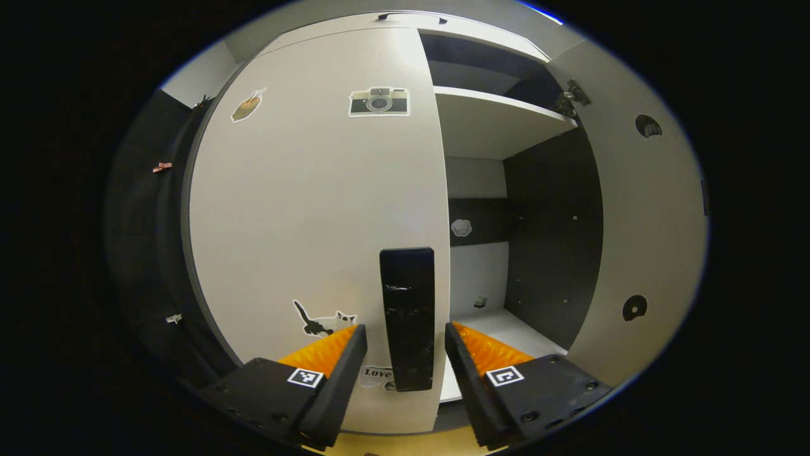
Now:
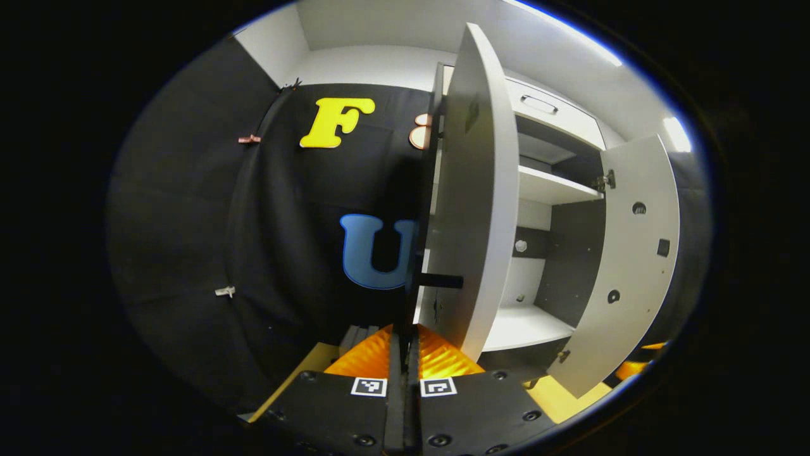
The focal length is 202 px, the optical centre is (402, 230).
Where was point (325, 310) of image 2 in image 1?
hidden
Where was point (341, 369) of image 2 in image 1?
on the gripper
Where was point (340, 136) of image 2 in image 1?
hidden
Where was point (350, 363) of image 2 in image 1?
on the gripper
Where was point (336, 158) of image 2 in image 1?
hidden
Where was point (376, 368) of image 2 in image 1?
on the gripper
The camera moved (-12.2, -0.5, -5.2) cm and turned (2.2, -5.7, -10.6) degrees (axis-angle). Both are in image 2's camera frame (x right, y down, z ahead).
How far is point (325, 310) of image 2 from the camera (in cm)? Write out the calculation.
Match in image 1: hidden, so can't triangulate
Depth: about 46.5 cm
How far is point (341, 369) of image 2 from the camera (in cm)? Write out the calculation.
Match in image 1: it moves with the camera, so can't triangulate
Depth: about 7.0 cm
